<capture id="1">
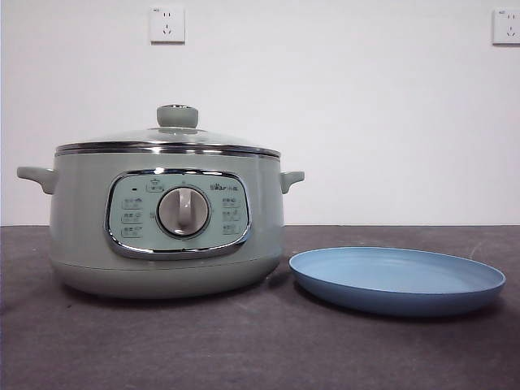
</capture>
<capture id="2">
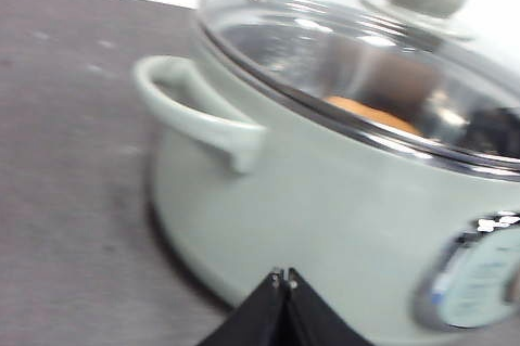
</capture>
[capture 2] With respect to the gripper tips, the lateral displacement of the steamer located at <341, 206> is 0.025 m right.
